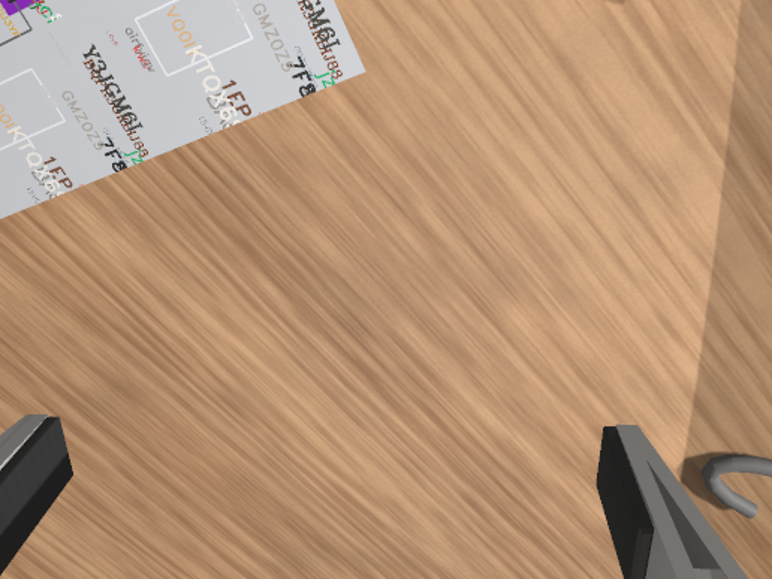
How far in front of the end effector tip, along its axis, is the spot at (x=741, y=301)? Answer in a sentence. That'd be 95 mm.
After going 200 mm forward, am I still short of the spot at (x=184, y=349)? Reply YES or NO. NO
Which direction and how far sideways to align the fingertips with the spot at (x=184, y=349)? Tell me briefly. Around 74 mm left.
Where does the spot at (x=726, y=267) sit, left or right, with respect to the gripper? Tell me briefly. Going by the photo, right.
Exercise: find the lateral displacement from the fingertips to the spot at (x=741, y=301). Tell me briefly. Should be 107 mm right.
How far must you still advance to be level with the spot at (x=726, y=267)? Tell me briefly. Still 95 mm.
